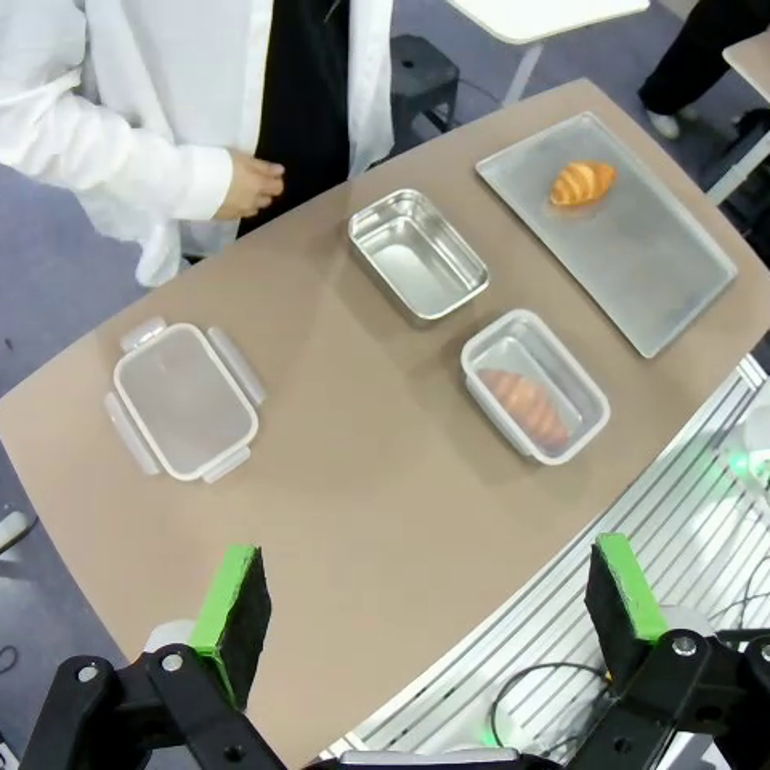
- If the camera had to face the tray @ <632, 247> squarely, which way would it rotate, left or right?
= right
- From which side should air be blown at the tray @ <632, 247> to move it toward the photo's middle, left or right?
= right
